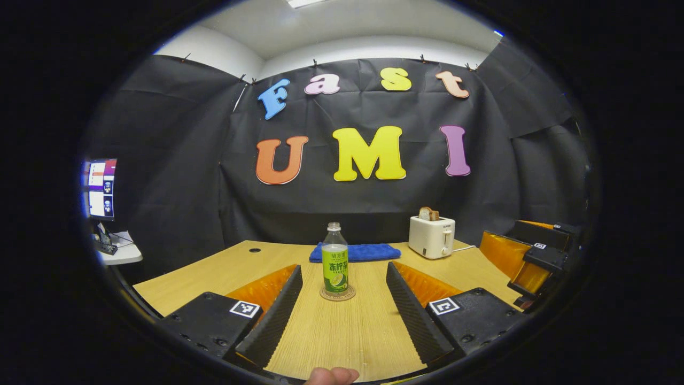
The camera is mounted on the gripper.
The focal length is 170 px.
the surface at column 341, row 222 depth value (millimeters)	740
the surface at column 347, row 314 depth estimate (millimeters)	265
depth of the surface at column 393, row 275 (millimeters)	124
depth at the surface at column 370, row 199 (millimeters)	729
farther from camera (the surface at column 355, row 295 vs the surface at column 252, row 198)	surface at column 252, row 198
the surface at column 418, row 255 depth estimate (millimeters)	571
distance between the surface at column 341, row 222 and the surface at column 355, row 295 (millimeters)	423
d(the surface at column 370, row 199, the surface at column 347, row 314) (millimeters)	540
